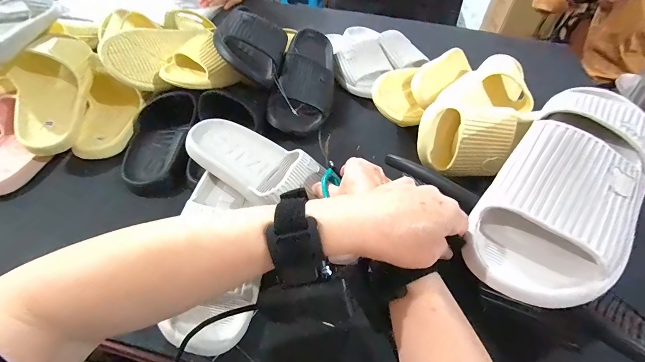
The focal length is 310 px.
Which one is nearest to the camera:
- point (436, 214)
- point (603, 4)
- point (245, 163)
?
point (436, 214)

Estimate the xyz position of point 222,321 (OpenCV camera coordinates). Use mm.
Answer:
(-102, 144, 315)

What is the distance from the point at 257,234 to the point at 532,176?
0.757 feet

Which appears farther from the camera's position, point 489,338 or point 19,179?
point 19,179

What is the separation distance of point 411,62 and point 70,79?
2.103ft

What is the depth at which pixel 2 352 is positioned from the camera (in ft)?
0.549

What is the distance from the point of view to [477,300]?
34.9 cm

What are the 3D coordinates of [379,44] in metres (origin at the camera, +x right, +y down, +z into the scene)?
(0.124, -0.294, 0.667)

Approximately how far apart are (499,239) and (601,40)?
3.906 ft

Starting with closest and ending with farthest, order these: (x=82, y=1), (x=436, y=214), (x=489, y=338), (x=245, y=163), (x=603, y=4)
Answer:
1. (x=436, y=214)
2. (x=489, y=338)
3. (x=245, y=163)
4. (x=82, y=1)
5. (x=603, y=4)

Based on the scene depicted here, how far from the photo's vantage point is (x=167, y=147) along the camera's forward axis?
0.497 m

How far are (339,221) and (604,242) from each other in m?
0.210

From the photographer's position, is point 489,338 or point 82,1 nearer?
point 489,338

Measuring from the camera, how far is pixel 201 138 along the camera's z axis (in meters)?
0.427

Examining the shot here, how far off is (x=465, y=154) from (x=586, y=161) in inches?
6.86

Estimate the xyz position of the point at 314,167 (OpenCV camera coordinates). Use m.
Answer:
(-0.011, -0.018, 0.409)

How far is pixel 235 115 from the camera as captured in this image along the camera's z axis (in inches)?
20.60

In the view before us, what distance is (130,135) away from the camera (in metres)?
0.521

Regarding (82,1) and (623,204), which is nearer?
(623,204)

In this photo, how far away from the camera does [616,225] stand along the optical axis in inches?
9.63

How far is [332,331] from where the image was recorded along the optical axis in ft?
1.116

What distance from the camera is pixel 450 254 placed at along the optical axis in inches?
11.00

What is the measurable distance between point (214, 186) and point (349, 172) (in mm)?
188
